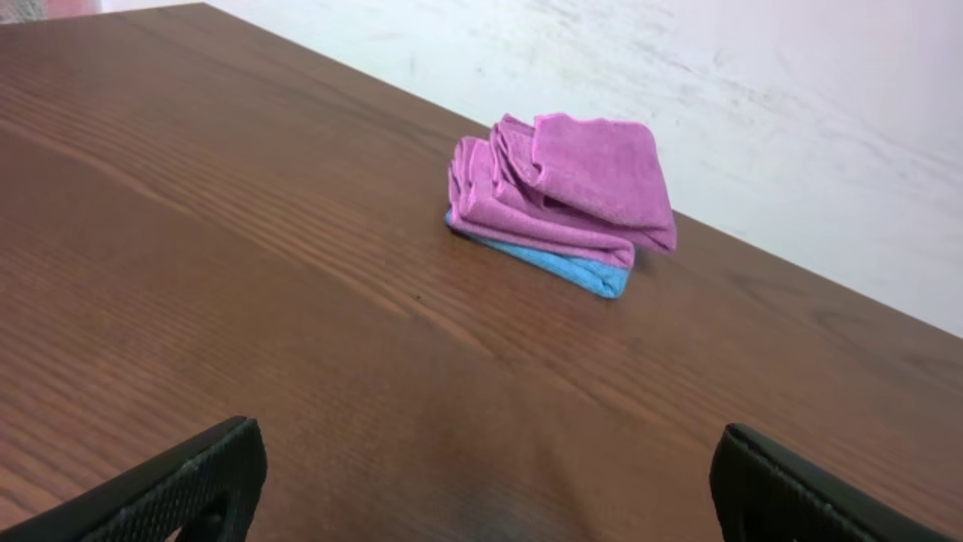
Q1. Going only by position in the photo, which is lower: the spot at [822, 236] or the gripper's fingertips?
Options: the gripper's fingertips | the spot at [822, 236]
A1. the gripper's fingertips

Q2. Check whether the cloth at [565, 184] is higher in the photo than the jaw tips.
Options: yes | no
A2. yes

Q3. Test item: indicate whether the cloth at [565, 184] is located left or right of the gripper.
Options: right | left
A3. right

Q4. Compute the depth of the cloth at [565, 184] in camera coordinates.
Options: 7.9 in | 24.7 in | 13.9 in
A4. 13.9 in

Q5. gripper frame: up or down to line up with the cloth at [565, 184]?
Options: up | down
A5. down

